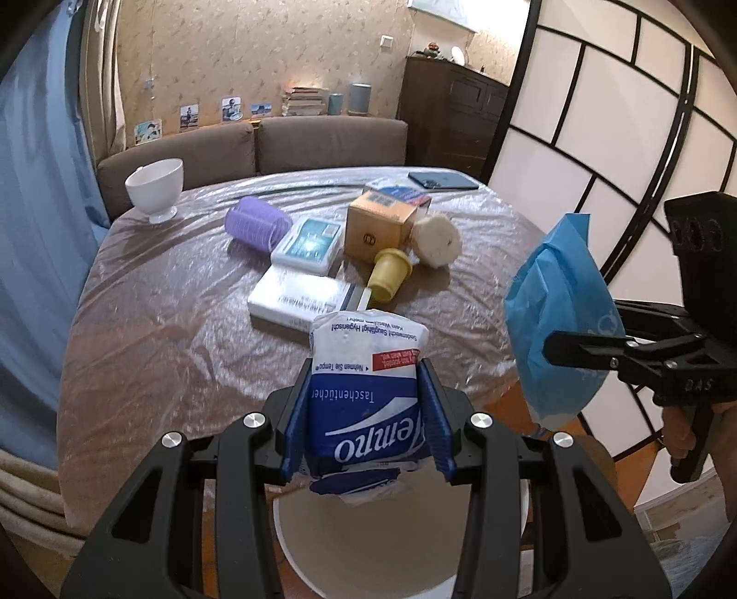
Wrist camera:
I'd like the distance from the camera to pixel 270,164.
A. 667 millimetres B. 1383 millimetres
B
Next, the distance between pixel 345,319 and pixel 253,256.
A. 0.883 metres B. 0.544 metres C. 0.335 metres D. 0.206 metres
D
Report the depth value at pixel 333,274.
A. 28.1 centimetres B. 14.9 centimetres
A
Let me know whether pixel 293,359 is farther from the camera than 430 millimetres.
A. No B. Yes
A
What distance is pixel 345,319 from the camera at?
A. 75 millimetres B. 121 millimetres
B
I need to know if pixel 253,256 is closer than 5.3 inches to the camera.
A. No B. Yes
A
